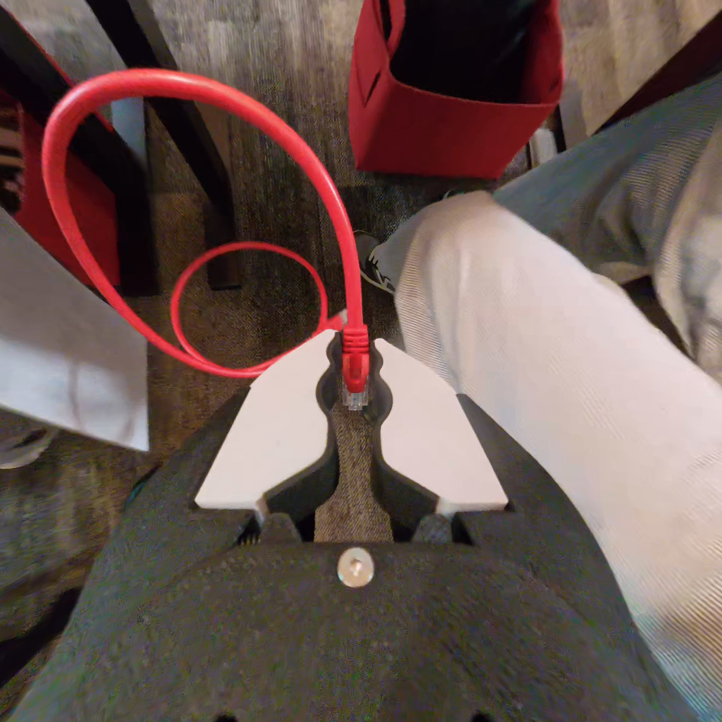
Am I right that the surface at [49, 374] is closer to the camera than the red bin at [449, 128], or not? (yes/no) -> yes
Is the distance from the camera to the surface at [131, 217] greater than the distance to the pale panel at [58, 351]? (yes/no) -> yes
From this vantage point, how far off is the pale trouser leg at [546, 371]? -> about 238 millimeters
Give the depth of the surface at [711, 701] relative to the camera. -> about 178 millimeters
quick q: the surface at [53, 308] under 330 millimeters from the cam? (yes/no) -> no
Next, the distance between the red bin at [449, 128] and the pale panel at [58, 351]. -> about 844 millimeters
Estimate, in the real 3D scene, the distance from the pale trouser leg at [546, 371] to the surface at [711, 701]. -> about 210 millimeters
